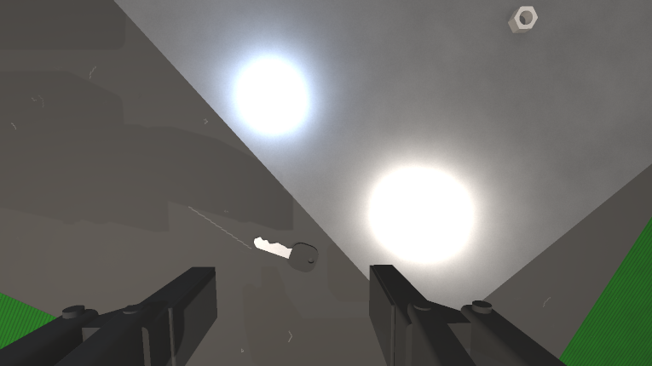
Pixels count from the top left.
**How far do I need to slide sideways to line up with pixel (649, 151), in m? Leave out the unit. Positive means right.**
+0.234

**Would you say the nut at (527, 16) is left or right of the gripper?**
right

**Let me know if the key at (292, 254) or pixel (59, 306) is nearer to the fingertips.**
key at (292, 254)

